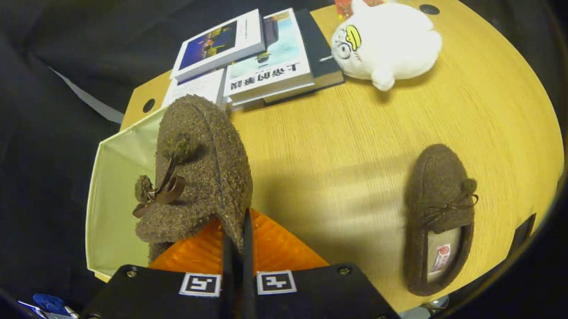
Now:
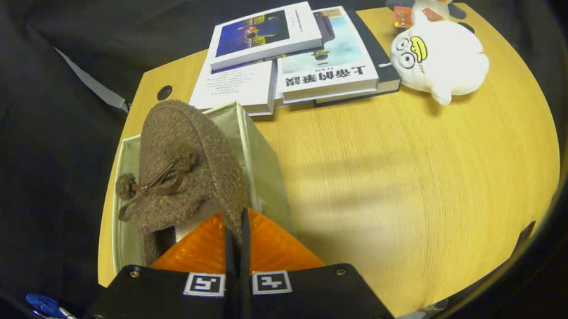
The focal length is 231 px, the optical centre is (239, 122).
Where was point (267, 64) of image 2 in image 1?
[219, 72]
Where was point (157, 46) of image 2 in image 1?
[142, 63]
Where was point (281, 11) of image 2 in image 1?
[235, 22]
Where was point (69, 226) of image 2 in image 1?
[74, 229]
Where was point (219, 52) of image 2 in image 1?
[182, 65]
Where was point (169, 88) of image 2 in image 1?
[152, 101]
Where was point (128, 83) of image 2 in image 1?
[121, 99]
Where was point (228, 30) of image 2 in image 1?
[192, 45]
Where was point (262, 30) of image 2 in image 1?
[216, 42]
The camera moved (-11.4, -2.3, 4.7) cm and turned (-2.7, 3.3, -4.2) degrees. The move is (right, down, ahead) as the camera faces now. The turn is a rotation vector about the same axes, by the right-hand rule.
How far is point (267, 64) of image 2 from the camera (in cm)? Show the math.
Same point in image 1: (219, 72)
Lens distortion: too large to triangulate
Estimated depth ≈ 42.4 cm
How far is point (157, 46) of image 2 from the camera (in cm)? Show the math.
Same point in image 1: (142, 63)
Lens distortion: too large to triangulate
Estimated depth ≈ 73.8 cm
